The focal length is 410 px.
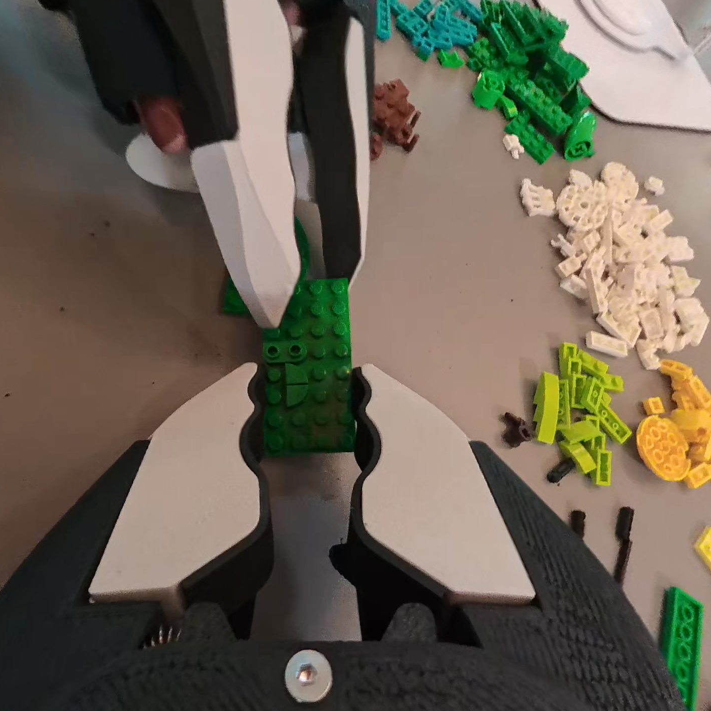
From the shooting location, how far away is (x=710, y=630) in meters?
0.191

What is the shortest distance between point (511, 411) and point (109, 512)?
172mm

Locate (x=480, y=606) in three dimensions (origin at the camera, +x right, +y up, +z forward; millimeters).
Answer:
(19, -39, 61)

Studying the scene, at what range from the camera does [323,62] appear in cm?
14.1

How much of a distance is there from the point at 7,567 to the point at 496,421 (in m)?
0.187

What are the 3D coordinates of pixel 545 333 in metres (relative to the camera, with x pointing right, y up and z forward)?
(0.096, 0.009, 0.223)

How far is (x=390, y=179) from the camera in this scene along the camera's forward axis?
0.221 m

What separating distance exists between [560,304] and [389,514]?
199mm

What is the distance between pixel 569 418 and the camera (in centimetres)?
19.7

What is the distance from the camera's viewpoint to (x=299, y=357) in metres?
0.142

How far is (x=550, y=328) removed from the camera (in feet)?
0.740

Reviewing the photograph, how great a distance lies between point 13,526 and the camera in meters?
0.104

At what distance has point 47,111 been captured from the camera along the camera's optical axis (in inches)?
6.29

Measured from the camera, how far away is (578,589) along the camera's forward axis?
64 millimetres

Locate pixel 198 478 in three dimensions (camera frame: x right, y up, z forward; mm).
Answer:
(-33, -26, 78)
